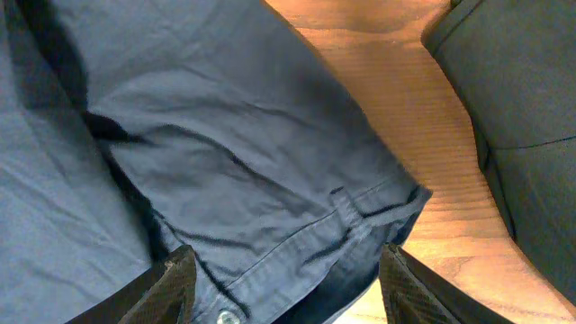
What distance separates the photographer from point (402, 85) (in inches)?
9.79

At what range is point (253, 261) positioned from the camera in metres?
0.228

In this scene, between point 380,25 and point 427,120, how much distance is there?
0.297 feet

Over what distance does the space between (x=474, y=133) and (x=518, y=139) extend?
0.034 m

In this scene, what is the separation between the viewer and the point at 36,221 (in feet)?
0.724

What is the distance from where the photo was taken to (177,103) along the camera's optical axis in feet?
0.780

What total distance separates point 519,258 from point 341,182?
0.170 meters

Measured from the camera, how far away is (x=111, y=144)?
0.234m

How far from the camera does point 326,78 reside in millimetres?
238

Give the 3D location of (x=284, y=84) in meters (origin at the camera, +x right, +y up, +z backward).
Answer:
(0.000, 0.063, -0.242)

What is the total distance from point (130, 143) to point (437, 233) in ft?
0.870

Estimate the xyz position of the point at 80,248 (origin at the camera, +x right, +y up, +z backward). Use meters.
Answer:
(-0.160, -0.069, -0.226)

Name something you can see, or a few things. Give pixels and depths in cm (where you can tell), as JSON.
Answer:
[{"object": "small pale button", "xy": [228, 317]}, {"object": "waistband", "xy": [342, 224], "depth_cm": 22.8}]

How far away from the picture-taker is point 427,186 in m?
0.246

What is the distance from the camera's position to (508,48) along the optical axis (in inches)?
9.28
